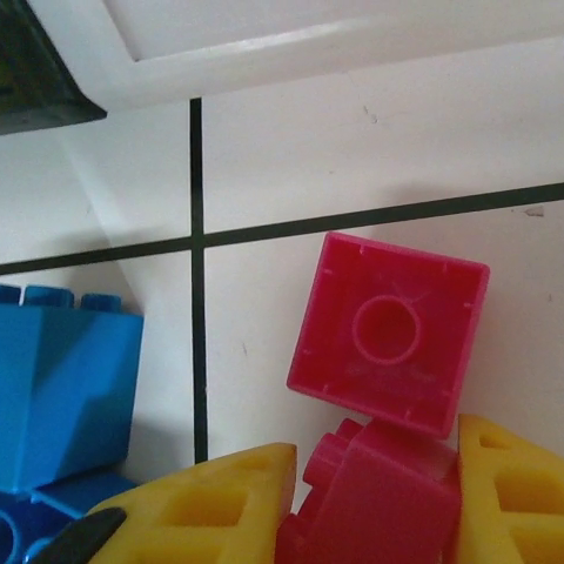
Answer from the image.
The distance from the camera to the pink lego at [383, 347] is 8.8 centimetres.
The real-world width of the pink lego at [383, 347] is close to 3.1 centimetres.
